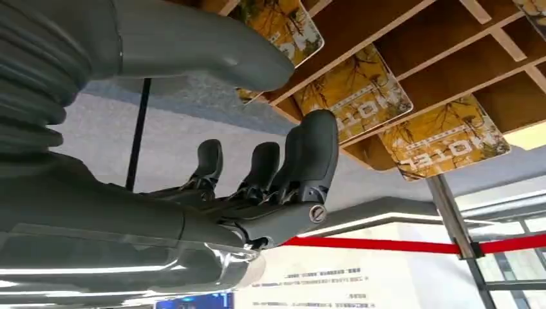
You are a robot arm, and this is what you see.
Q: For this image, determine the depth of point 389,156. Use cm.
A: Close to 19.4 cm.
